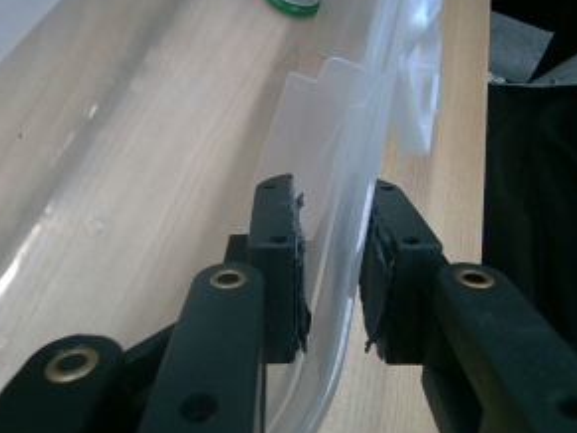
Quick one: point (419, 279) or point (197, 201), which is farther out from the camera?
Point (197, 201)
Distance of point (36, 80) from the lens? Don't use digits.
Eight inches
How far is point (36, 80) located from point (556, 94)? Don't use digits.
Fourteen inches
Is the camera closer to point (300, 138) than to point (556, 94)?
Yes
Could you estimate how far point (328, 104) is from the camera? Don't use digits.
Four inches
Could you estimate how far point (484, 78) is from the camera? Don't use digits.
Eleven inches
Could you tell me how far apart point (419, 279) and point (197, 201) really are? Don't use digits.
Five inches
